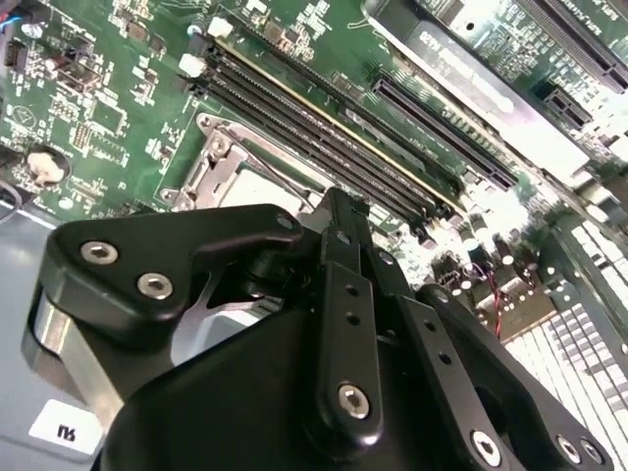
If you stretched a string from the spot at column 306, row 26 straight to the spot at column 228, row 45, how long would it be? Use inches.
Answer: 1.5 inches
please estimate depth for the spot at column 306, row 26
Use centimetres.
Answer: 17.0 centimetres
